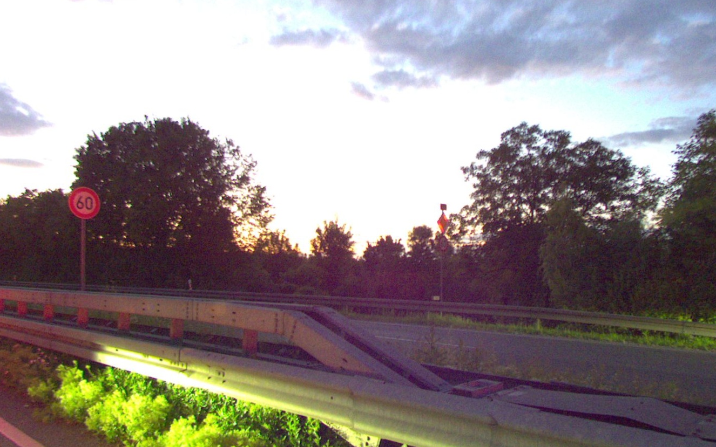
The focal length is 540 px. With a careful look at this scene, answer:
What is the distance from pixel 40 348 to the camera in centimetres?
728

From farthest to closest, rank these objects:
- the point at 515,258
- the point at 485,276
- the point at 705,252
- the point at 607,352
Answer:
the point at 485,276 → the point at 515,258 → the point at 705,252 → the point at 607,352

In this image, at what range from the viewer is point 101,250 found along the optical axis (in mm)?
47900

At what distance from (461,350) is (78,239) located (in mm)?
40315

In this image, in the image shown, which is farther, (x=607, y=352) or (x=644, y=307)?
(x=644, y=307)

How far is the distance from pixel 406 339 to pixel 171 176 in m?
23.5

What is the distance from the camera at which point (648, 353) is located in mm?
10896

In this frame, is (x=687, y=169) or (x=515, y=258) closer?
(x=687, y=169)

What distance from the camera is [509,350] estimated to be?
11.1m

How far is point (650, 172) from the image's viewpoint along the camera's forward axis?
718 inches

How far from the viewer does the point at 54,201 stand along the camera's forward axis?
5134cm

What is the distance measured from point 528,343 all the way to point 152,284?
107ft

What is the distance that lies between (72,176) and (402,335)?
4025 centimetres

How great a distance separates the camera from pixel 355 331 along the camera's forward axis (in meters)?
15.5

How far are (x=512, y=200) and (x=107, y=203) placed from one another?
27.2 metres

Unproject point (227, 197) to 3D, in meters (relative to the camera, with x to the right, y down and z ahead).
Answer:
(-8.26, -1.58, 34.88)

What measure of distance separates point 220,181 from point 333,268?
37.6ft

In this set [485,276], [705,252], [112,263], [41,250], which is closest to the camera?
[705,252]

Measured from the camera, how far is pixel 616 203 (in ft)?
109

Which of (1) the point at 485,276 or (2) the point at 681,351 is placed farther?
(1) the point at 485,276

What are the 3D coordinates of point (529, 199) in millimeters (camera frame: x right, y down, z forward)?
(10547, -1422, 32842)

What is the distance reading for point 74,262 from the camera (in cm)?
4662

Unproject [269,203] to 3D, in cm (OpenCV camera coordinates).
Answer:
(-604, -129, 3744)
